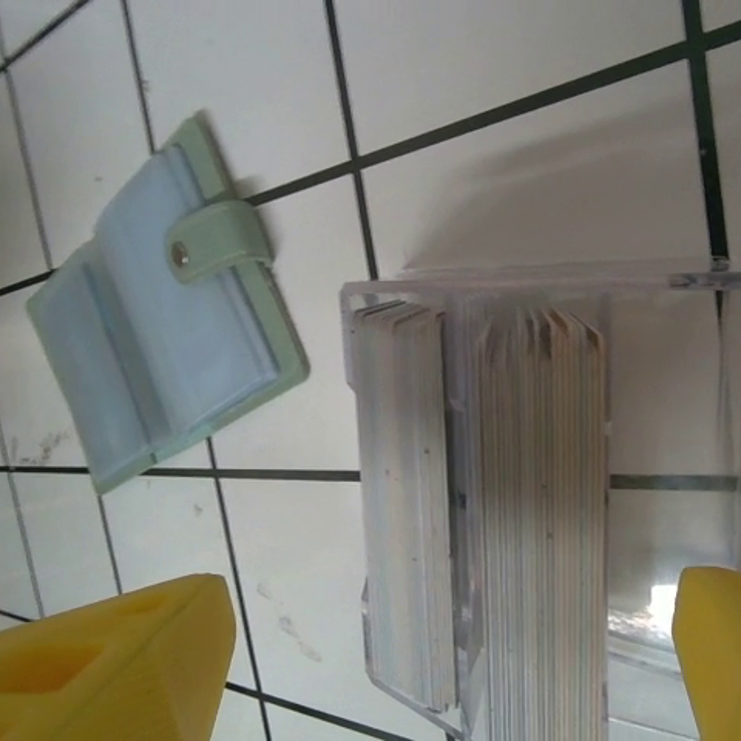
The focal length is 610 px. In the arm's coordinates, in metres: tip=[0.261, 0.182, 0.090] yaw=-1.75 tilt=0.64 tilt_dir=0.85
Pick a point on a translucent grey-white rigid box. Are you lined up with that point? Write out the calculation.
Translucent grey-white rigid box: at (582, 431)
Going straight down, the gripper lands at: (544, 526)
Gap right in the image ≈ 0.006 m
Gap up in the image ≈ 0.019 m
Image right, in the arm's axes = (cos(yaw), sin(yaw)) = (cos(-1.75), sin(-1.75)) = (-0.178, -0.984)
Image up, in the arm's axes = (-sin(yaw), cos(yaw)) = (0.984, -0.178)
Move = gap right * image right + gap up * image up = 0.006 * (-0.178, -0.984) + 0.019 * (0.984, -0.178) = (0.018, -0.009) m
Goal = tip + move = (0.261, 0.182) + (0.018, -0.009) = (0.279, 0.173) m
Length of the move = sqrt(0.018^2 + (-0.009)^2) = 0.02012 m
Lined up (within 0.02 m)? 0.02012 >= 0.02, so no
